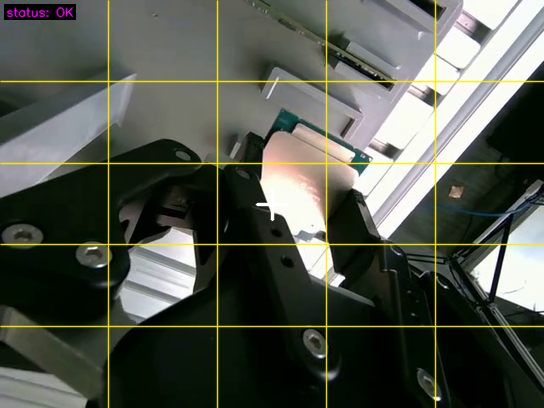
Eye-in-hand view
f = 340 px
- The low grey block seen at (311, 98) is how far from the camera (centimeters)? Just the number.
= 18.4
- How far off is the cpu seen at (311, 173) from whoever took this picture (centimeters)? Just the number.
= 14.7
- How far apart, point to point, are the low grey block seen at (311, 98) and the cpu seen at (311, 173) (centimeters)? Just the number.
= 5.8
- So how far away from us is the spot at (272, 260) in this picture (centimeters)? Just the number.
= 7.8
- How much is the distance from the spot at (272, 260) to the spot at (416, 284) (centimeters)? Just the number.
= 5.0
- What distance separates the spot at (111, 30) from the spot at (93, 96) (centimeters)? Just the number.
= 5.1
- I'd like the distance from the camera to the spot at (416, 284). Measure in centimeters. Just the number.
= 10.1
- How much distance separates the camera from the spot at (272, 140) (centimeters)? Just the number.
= 14.0
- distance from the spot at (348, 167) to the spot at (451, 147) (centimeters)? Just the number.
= 11.1
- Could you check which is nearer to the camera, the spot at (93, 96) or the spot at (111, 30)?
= spot at (93, 96)
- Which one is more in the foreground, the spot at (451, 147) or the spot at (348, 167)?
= spot at (348, 167)
